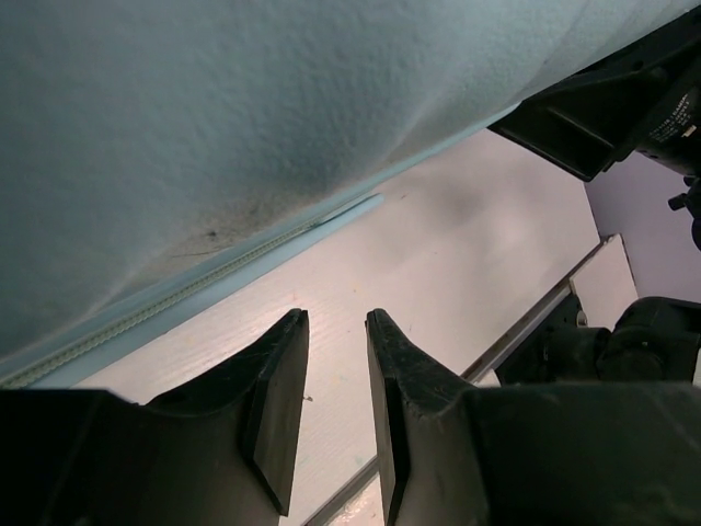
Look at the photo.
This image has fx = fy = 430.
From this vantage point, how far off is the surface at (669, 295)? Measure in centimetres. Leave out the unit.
65.5
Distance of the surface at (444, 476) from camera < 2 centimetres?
No.
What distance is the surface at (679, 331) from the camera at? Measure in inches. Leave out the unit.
14.7
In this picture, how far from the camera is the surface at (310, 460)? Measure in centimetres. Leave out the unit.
28.7
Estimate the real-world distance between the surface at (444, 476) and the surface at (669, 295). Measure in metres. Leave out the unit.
0.777
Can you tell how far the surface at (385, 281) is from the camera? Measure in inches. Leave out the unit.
13.9
